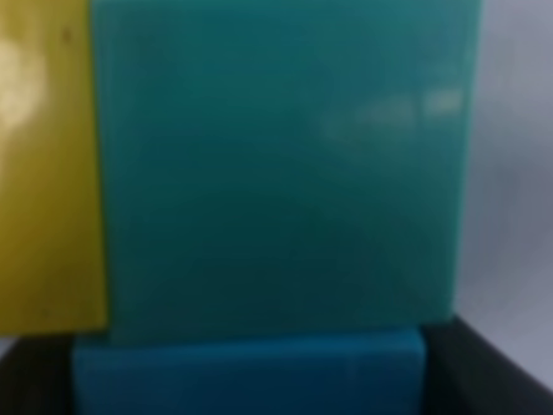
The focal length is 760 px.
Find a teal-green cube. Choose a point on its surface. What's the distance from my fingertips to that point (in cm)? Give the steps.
Where the fingertips would meet: at (220, 305), depth: about 12.0 cm
Teal-green cube: at (283, 91), depth: about 8.3 cm
Ahead = object depth - fingertip depth = 8.3 - 12.0 = -3.7 cm
Right of the fingertips: about 0.6 cm
Down from the fingertips: about -3.3 cm
Distance = sqrt(ahead^2 + right^2 + down^2) = sqrt((-3.7)^2 + 0.6^2 + (-3.3)^2) = 5.0 cm
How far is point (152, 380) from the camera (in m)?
0.10
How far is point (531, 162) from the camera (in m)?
0.12
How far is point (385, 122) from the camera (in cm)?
8.5
